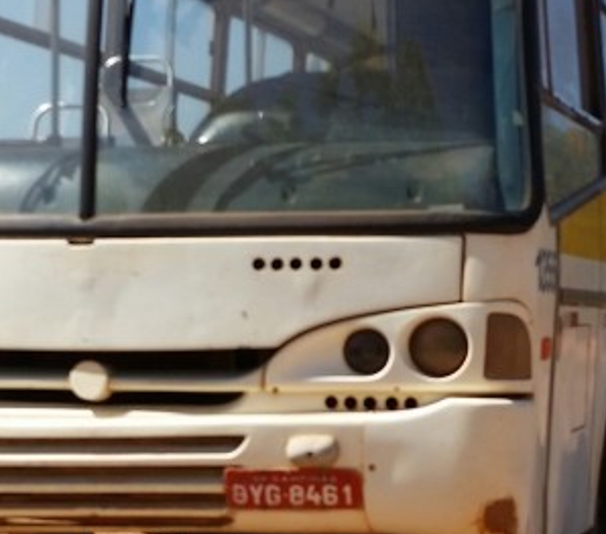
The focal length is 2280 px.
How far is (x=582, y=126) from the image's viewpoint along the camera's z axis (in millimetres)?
8241

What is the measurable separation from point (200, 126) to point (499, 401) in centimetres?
127

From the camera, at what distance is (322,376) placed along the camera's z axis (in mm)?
6947

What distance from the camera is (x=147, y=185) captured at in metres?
7.09

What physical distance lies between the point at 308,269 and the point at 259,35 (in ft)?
2.52

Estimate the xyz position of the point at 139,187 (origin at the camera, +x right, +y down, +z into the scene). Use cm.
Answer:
(-51, -25, 710)

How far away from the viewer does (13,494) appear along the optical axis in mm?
7101

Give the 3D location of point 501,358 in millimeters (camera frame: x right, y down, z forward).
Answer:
(602, 278, 6991)

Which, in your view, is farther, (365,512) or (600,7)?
(600,7)

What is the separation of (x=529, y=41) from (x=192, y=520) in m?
1.84

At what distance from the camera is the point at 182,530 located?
7.27 m

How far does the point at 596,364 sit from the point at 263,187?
6.56 ft

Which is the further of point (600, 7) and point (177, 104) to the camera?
point (600, 7)

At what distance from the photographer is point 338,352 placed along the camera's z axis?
6.95m

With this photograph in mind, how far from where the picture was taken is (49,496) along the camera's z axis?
710cm

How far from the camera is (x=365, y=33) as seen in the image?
720cm

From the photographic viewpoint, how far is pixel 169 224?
7007 mm

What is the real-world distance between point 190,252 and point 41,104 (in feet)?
2.41

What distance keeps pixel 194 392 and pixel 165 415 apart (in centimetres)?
11

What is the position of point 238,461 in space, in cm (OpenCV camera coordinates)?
(-19, 59, 694)
